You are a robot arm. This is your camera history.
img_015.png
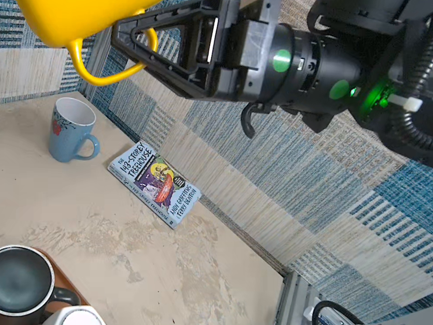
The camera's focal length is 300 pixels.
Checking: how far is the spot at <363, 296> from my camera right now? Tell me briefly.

Depth: 759 millimeters.

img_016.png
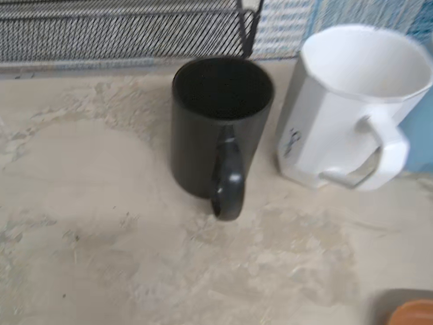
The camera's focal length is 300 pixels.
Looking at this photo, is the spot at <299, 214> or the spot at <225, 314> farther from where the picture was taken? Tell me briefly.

The spot at <299, 214> is farther.

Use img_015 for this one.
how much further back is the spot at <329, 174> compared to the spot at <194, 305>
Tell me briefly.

Just about 186 millimeters.

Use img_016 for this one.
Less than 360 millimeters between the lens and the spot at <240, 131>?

Yep

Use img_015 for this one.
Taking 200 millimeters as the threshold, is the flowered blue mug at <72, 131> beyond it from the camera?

Yep

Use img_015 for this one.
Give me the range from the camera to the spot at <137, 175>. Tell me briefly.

645 millimeters.

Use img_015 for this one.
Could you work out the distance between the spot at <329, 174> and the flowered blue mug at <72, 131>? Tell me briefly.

The distance is about 527 millimeters.

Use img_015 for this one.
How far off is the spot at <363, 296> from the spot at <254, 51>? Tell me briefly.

Just about 701 millimeters.

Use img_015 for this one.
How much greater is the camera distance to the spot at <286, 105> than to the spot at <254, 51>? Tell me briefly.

My estimate is 60 millimeters.

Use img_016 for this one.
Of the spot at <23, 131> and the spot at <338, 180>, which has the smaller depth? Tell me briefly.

The spot at <338, 180>.

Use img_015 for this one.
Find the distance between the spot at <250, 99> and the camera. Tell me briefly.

About 237 millimeters from the camera.

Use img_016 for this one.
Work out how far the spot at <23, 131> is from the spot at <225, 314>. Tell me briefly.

~305 millimeters

